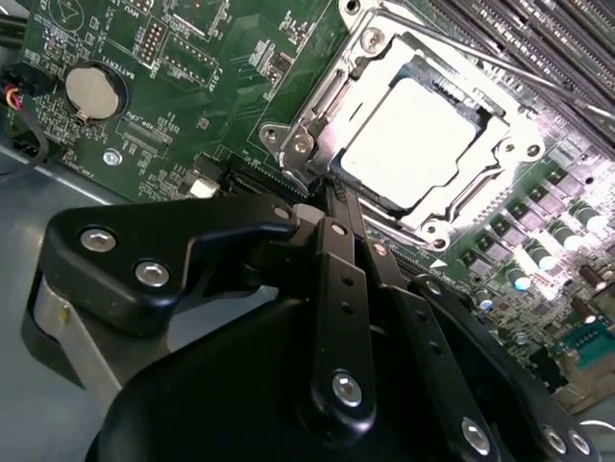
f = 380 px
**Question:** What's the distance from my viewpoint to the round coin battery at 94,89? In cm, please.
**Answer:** 14.6 centimeters

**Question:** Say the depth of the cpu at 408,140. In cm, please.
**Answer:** 15.1 centimeters

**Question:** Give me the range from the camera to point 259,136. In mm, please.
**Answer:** 158 millimeters

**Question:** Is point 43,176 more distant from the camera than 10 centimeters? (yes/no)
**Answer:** Yes

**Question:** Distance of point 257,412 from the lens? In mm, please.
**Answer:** 62 millimeters

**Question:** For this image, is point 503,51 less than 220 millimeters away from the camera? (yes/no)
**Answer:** Yes

